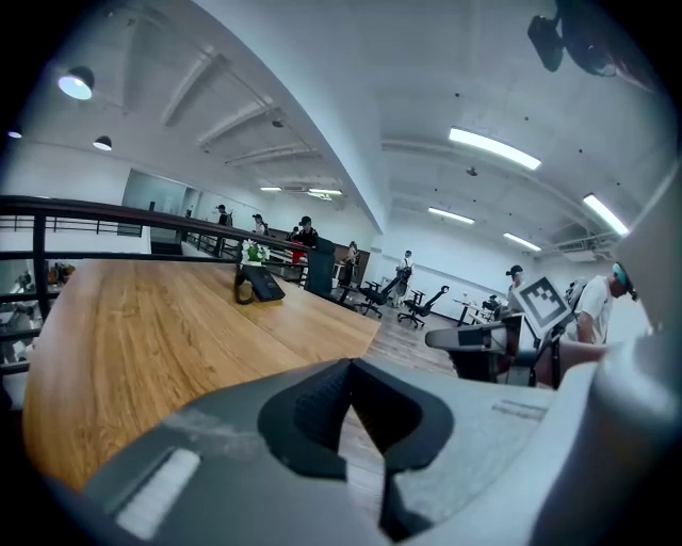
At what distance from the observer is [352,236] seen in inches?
223.22

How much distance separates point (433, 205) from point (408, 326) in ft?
12.987

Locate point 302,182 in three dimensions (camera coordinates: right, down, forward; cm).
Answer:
(-153.6, -353.3, 530.5)

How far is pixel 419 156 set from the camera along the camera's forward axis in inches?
110.81

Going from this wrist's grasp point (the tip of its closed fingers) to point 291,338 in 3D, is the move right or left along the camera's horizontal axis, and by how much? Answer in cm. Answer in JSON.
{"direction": "left", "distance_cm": 16.6}

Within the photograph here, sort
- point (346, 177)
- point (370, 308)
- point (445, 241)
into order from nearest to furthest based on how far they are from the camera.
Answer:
point (346, 177) → point (370, 308) → point (445, 241)

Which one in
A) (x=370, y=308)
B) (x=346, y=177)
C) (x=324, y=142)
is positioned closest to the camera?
(x=324, y=142)

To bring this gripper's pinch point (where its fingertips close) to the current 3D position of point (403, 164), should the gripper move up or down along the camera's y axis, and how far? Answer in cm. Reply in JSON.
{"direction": "up", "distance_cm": 288.4}

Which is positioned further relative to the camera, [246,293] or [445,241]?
[445,241]

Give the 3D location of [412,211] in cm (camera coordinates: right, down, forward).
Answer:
(246.5, -240.6, 525.3)

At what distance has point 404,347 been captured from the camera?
2.549 metres

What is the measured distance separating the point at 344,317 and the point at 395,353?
1993 millimetres

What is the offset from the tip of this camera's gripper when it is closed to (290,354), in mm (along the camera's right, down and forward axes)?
(-148, 145, 278)

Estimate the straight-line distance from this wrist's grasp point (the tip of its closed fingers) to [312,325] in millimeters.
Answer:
497

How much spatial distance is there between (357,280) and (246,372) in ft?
17.548

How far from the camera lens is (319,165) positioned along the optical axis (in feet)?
14.161

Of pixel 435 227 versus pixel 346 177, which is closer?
pixel 346 177

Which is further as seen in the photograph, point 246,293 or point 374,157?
point 374,157

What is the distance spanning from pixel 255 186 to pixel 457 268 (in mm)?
8350

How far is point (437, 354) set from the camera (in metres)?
2.554

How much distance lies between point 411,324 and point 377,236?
129.36 inches

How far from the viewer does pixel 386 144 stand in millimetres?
2801

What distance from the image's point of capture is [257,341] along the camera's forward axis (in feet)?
1.263

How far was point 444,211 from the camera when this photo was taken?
391.0 centimetres

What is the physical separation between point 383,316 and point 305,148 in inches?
190.77

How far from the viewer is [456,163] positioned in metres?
2.534

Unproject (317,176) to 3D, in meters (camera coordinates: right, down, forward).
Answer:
(-0.925, -3.527, 4.952)
